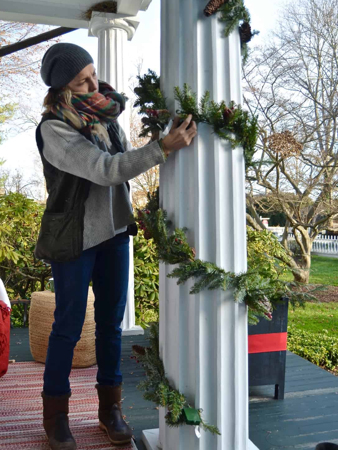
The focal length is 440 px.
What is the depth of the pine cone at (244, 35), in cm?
155.8
